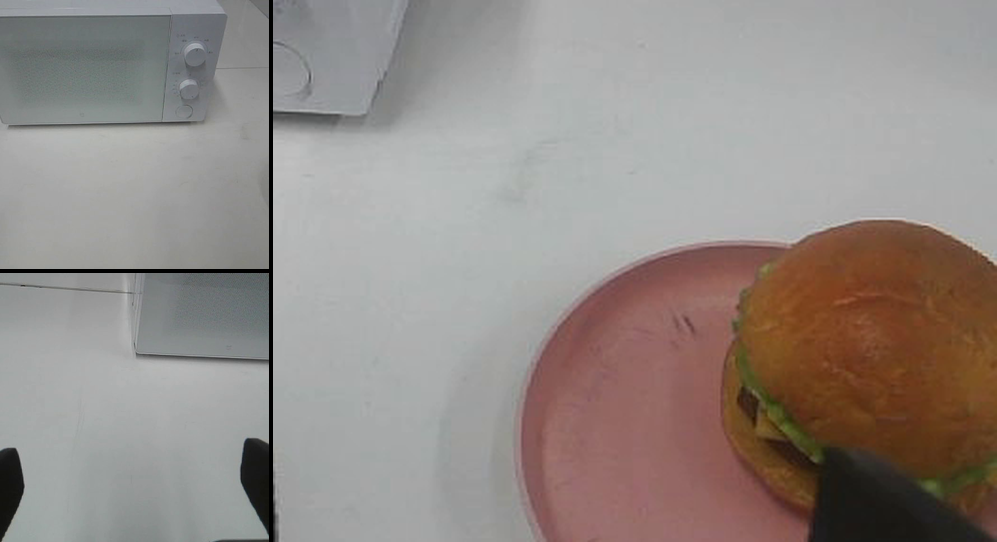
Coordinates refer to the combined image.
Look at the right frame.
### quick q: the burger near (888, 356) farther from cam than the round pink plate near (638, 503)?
no

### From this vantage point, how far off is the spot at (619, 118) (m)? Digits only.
0.567

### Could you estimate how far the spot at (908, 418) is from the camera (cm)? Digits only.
34.7

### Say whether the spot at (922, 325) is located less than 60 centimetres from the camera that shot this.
yes

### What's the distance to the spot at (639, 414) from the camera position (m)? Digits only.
0.433

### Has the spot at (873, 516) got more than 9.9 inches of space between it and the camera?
no

